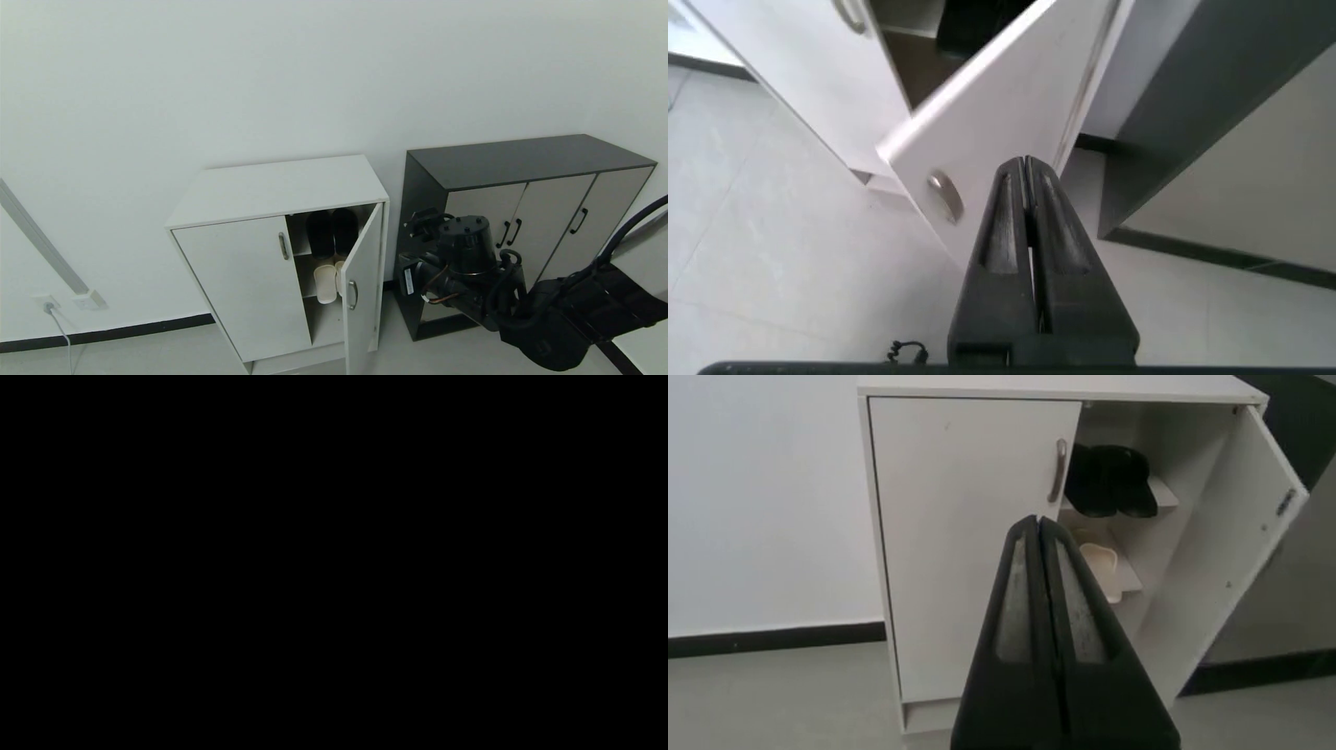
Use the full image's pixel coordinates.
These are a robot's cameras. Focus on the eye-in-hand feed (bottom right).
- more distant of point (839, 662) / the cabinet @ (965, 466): point (839, 662)
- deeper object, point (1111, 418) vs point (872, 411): point (1111, 418)
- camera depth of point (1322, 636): 37.2 in
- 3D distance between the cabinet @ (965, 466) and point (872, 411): 4.3 in
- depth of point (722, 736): 32.5 in
